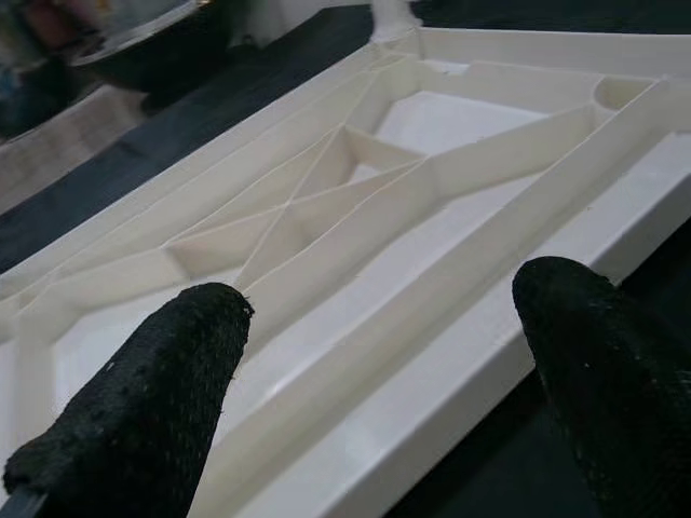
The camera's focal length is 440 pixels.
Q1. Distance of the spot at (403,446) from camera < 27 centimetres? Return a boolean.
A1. True

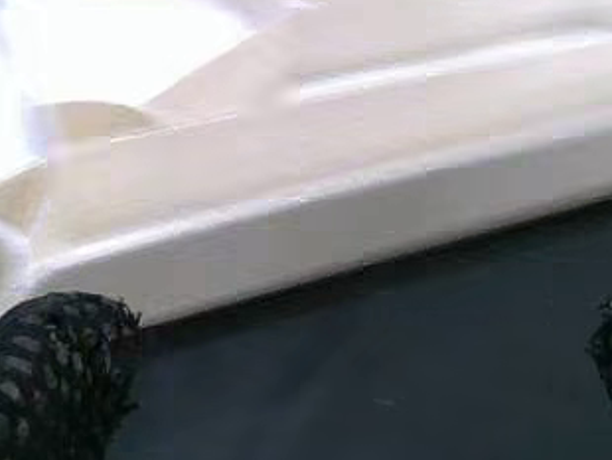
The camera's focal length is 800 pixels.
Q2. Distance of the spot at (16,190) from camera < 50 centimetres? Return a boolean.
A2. True

